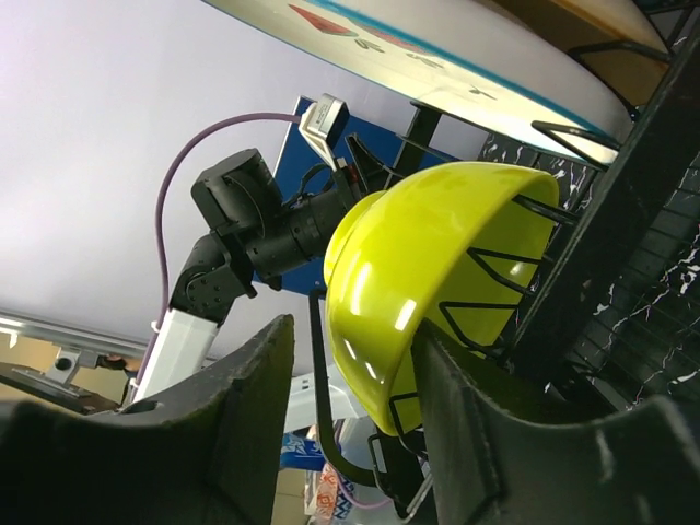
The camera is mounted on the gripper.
In this photo, of the spot at pixel (73, 90) and the spot at pixel (307, 412), the one closer to the camera is the spot at pixel (307, 412).
The camera's distance to the spot at pixel (457, 85) comes out to 23.2 centimetres.
Relative to the camera, the spot at pixel (150, 237) is deeper than the spot at pixel (91, 83) by 10.2 centimetres.
The estimated depth of the spot at pixel (381, 203) from the camera is 15.0 centimetres.
Seen from the camera, the spot at pixel (291, 163) lies at a depth of 58.8 centimetres.
